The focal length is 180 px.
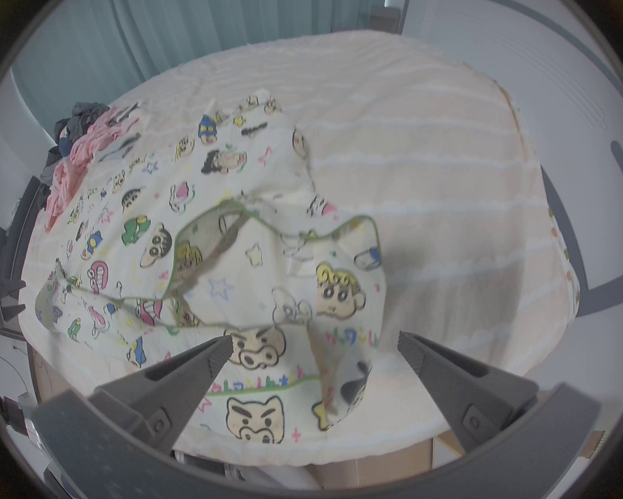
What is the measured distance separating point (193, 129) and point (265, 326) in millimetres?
354

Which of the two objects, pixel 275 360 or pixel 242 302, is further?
pixel 242 302

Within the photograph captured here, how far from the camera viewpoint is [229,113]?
10.37 inches

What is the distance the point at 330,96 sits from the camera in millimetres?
260

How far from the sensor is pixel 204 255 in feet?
0.531

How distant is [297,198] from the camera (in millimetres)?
187

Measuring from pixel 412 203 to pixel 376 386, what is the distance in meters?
0.191

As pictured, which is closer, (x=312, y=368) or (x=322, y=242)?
(x=312, y=368)

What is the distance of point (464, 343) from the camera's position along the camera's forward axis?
0.132 meters

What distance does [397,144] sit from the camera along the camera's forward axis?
20.6 cm

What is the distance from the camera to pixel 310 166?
20.5 cm

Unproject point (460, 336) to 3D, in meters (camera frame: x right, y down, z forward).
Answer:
(0.150, 0.088, 0.135)

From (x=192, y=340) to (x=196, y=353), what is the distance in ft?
0.254

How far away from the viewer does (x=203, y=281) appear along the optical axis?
16.0 cm

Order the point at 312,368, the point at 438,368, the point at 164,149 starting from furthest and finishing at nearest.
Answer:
the point at 164,149
the point at 312,368
the point at 438,368

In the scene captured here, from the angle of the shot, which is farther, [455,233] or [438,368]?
[455,233]

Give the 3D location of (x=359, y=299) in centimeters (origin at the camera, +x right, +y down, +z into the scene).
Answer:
(3.5, 3.6, 12.4)

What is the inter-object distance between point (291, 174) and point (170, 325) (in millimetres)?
206

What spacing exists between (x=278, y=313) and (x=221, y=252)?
84mm

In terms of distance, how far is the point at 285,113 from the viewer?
0.818 feet

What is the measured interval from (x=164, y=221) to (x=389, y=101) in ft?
1.243

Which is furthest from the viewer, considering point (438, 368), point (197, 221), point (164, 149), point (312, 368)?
point (164, 149)

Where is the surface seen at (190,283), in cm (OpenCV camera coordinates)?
(-12.3, 3.4, 15.8)
